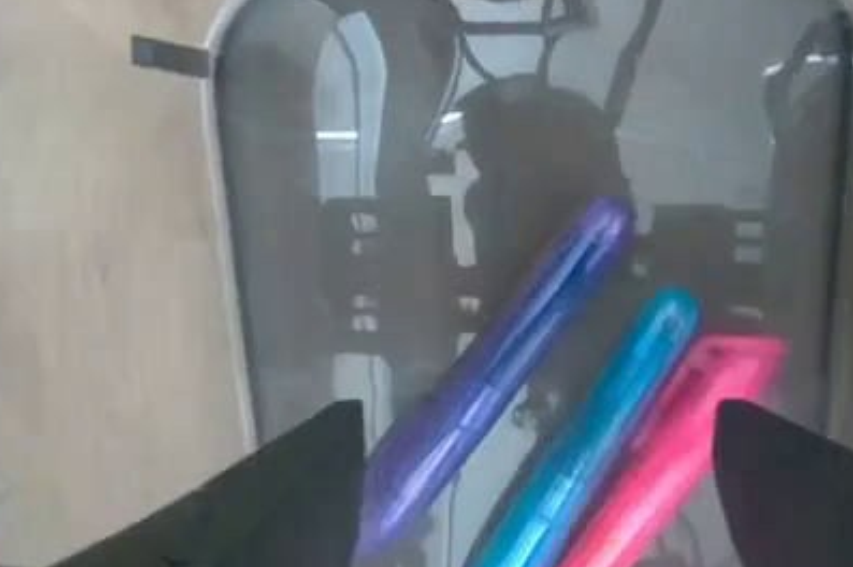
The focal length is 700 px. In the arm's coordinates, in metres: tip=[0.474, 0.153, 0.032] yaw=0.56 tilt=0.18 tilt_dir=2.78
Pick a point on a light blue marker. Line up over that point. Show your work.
Light blue marker: at (574, 467)
Where the gripper would land: (548, 366)
Gap right in the picture ≈ 0.005 m
Gap up in the picture ≈ -0.016 m
Picture right, in the arm's axes = (cos(yaw), sin(yaw)) = (cos(0.56), sin(0.56)) = (0.847, 0.531)
Picture up, in the arm's axes = (-sin(yaw), cos(yaw)) = (-0.531, 0.847)
Move = gap right × picture right + gap up × picture up = 0.005 × (0.847, 0.531) + (-0.016) × (-0.531, 0.847) = (0.013, -0.011) m
Target = tip + move = (0.474, 0.153) + (0.013, -0.011) = (0.487, 0.142) m
Distance to move = √(0.013² + (-0.011)²) = 0.017 m
Lined up before moving (within 0.02 m)? 0.017 < 0.02, so yes
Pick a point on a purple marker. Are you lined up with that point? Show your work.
Purple marker: at (495, 374)
Where the gripper would land: (548, 366)
Gap right in the picture ≈ -0.010 m
Gap up in the picture ≈ 0.001 m
Picture right, in the arm's axes = (cos(yaw), sin(yaw)) = (cos(0.56), sin(0.56)) = (0.847, 0.531)
Picture up, in the arm's axes = (-sin(yaw), cos(yaw)) = (-0.531, 0.847)
Move = gap right × picture right + gap up × picture up = -0.010 × (0.847, 0.531) + 0.001 × (-0.531, 0.847) = (-0.009, -0.004) m
Target = tip + move = (0.474, 0.153) + (-0.009, -0.004) = (0.465, 0.149) m
Distance to move = √((-0.009)² + (-0.004)²) = 0.010 m
Lined up (within 0.02 m)? 0.010 < 0.02, so yes
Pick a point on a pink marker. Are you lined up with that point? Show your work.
Pink marker: at (639, 499)
Where the gripper would land: (548, 366)
Gap right in the picture ≈ 0.018 m
Gap up in the picture ≈ -0.022 m
Picture right, in the arm's axes = (cos(yaw), sin(yaw)) = (cos(0.56), sin(0.56)) = (0.847, 0.531)
Picture up, in the arm's axes = (-sin(yaw), cos(yaw)) = (-0.531, 0.847)
Move = gap right × picture right + gap up × picture up = 0.018 × (0.847, 0.531) + (-0.022) × (-0.531, 0.847) = (0.027, -0.009) m
Target = tip + move = (0.474, 0.153) + (0.027, -0.009) = (0.501, 0.144) m
Distance to move = √(0.027² + (-0.009)²) = 0.028 m
Lined up (within 0.02 m)? 0.028 ≥ 0.02, so no
